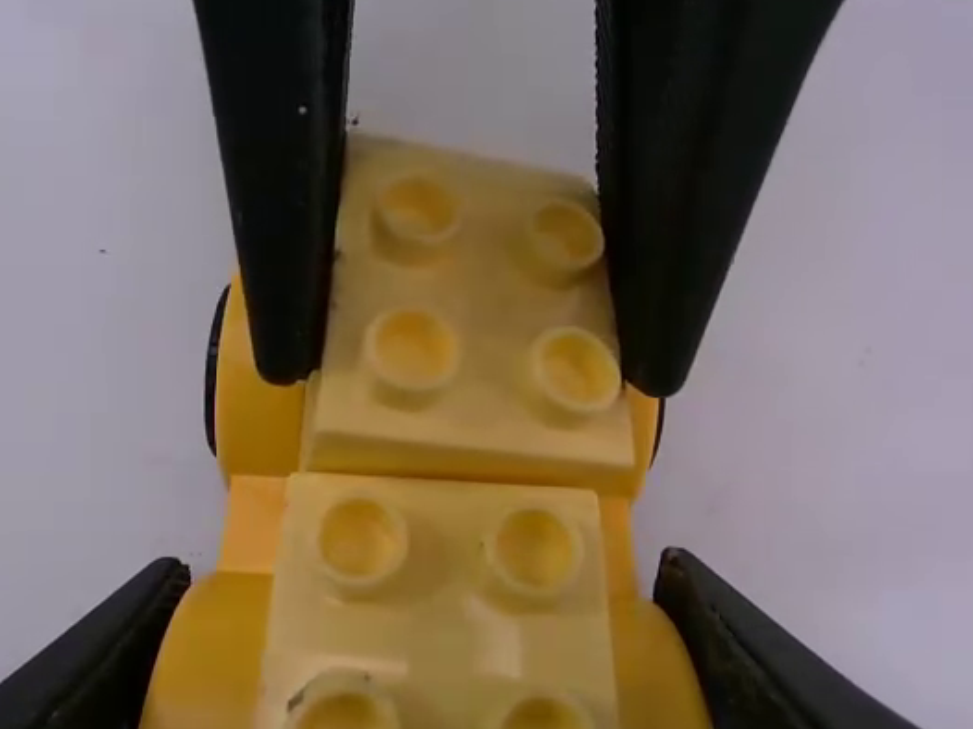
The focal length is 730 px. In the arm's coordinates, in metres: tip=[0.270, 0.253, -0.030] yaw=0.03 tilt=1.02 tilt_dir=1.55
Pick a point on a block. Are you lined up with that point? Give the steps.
Block: at (439, 637)
Spot straight below the gripper: (416, 598)
Offset right in the image ~ 0.000 m
Offset up in the image ~ -0.010 m
Image right, in the arm's axes = (cos(yaw), sin(yaw)) = (cos(0.03), sin(0.03)) = (1.000, 0.030)
Image up, in the arm's axes = (-sin(yaw), cos(yaw)) = (-0.030, 1.000)
Move = offset right * image right + offset up * image up = 0.000 * (1.000, 0.030) + (-0.010) * (-0.030, 1.000) = (0.000, -0.010) m
New position = tip + move = (0.270, 0.253) + (0.000, -0.010) = (0.270, 0.243) m
Distance to move = sqrt(0.000**2 + (-0.010)**2) = 0.010 m
Lined up (within 0.02 m)? 0.010 < 0.02, so yes
